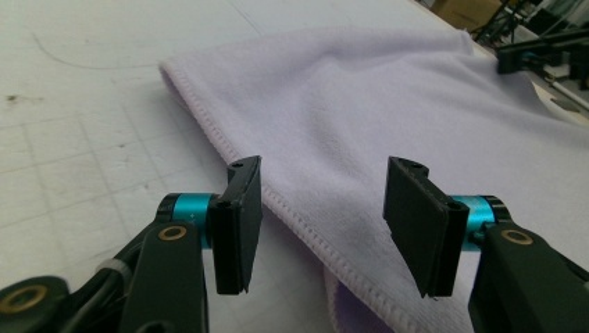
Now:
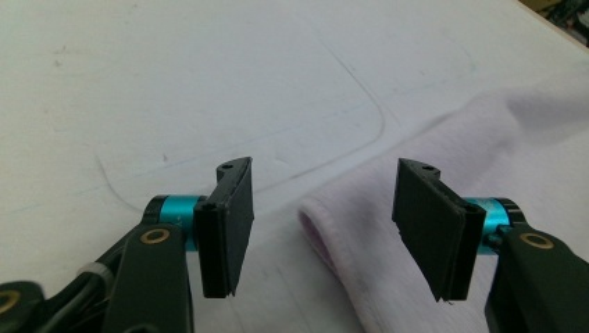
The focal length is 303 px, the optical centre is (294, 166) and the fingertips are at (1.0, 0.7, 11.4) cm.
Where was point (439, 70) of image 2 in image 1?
[321, 24]
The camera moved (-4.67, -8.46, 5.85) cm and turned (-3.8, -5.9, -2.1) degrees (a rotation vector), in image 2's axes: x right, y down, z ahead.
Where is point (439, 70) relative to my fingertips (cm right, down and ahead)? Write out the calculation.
In image 1: (321, 24)
Lens distortion: small
Corrected for the turn = (321, 24) rotated by (3.8, 5.9, 2.1) degrees = (360, -2)
Shift in x = 360 - 439 = -79 px
Pixels from centre = 360 - 294 = 66 px
Depth = (focal length * move right - pixels from centre * move ahead) / shift = (303 * (-4.67) - 66 * 5.85) / (-79) = (-1415.01 - 386.1) / (-79) = -1801.11 / (-79) = 22.8 cm
Right of the camera ≈ 11.1 cm
Down from the camera ≈ -7.4 cm
Offset = (right, down, depth) - fingertips = (11.1, -7.4, 22.8) - (1.0, 0.7, 11.4) = (10.1, -8.1, 11.4) cm
Is that point where the fingertips would close? no
